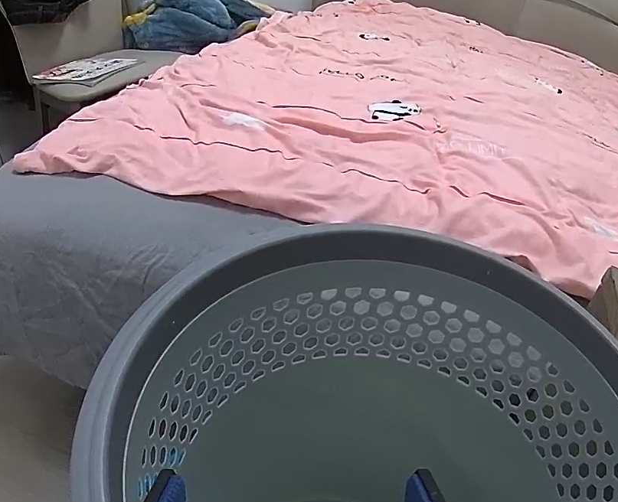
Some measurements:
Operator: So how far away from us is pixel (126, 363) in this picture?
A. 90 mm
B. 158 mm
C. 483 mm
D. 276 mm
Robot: B.
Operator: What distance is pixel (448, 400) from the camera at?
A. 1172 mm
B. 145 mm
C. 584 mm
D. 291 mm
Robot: D.
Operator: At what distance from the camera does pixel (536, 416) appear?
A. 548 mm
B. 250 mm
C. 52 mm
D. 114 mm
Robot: B.
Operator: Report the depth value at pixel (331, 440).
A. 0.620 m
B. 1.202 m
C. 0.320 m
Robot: C.
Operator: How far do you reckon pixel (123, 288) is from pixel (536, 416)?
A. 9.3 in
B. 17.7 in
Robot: B.
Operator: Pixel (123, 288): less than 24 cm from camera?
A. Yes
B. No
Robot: B.
